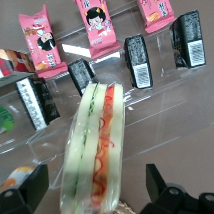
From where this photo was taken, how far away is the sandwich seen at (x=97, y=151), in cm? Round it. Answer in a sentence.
Along the camera's viewing axis, the sandwich seen at (x=97, y=151) is 17 centimetres out.
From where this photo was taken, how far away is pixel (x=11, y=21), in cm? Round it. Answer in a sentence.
Along the camera's viewing axis, pixel (x=11, y=21) is 36 centimetres out.
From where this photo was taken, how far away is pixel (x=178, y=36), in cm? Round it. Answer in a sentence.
Along the camera's viewing axis, pixel (x=178, y=36) is 24 centimetres out.
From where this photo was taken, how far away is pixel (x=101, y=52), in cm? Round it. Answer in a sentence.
Along the camera's viewing axis, pixel (x=101, y=52) is 32 centimetres out.
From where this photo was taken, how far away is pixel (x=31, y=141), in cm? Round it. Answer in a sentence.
Along the camera's viewing axis, pixel (x=31, y=141) is 24 centimetres out.
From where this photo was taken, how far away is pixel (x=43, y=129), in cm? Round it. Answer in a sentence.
Along the camera's viewing axis, pixel (x=43, y=129) is 25 centimetres out.
